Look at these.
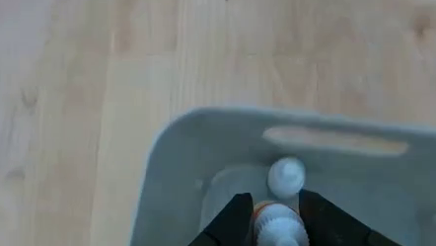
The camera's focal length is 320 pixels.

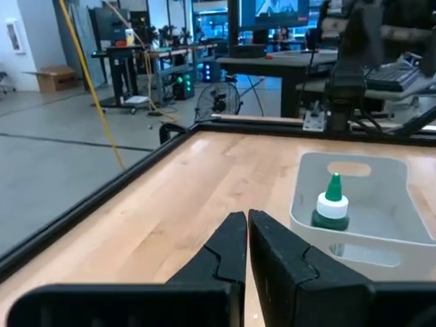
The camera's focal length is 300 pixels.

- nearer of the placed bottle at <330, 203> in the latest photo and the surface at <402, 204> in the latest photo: placed bottle at <330, 203> in the latest photo
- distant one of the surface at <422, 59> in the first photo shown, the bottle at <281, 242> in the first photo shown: surface at <422, 59> in the first photo shown
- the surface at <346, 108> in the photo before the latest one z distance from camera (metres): 0.188
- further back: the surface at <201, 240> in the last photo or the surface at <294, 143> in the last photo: surface at <294, 143> in the last photo
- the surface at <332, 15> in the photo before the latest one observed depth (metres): 0.207
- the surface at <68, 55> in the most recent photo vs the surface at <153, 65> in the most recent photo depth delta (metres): 1.310
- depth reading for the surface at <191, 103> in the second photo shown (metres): 4.151
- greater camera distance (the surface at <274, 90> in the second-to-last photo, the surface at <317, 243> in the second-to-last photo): surface at <274, 90> in the second-to-last photo
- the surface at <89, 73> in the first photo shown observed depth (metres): 0.222
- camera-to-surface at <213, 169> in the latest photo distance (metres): 0.591
